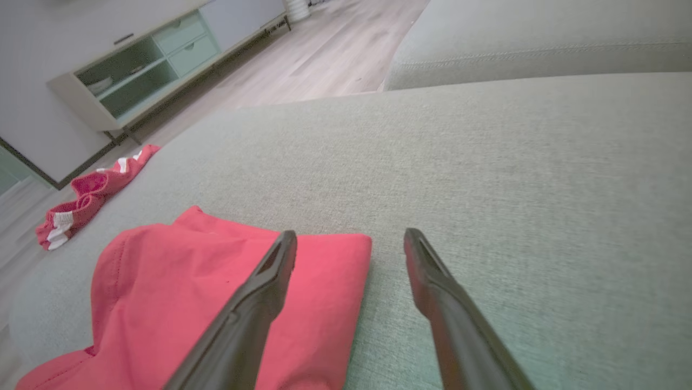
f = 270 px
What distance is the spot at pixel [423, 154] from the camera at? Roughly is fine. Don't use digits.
twenty-four centimetres

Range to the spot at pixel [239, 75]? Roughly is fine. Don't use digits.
two hundred fifteen centimetres

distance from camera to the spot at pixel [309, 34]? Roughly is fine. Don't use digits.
two hundred thirty-nine centimetres

